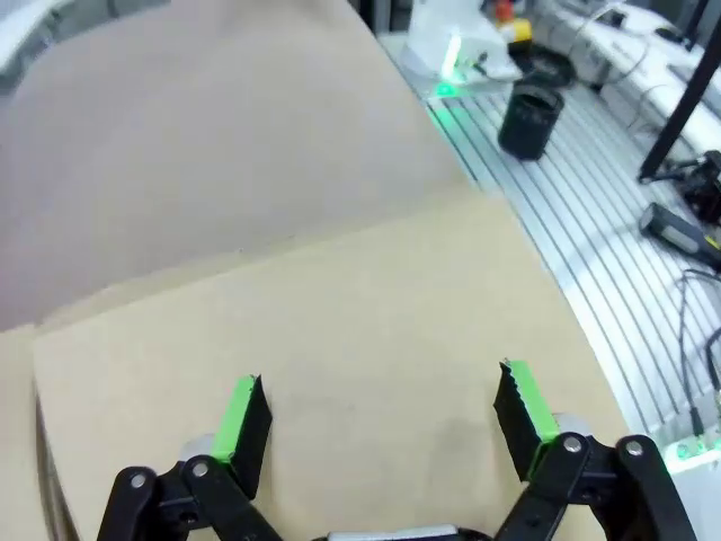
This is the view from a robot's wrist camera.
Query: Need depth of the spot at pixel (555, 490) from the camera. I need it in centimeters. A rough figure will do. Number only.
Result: 8
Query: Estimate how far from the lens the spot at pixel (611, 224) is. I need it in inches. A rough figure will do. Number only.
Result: 20
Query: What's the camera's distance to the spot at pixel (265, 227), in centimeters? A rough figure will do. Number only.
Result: 32
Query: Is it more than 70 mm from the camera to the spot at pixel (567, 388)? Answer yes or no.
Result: Yes
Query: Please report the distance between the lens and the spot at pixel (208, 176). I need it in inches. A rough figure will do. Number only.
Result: 14
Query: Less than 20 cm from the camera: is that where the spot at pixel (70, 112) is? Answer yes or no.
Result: No
